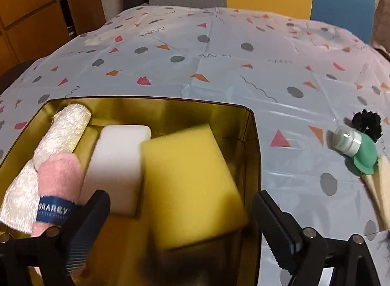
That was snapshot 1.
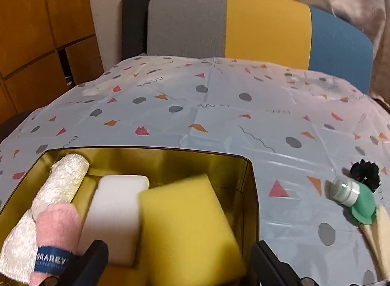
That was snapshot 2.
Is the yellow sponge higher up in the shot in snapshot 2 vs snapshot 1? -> No.
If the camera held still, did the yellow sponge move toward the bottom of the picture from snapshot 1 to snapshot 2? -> Yes.
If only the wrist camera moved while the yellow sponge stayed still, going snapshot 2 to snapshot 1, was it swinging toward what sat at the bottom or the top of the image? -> The bottom.
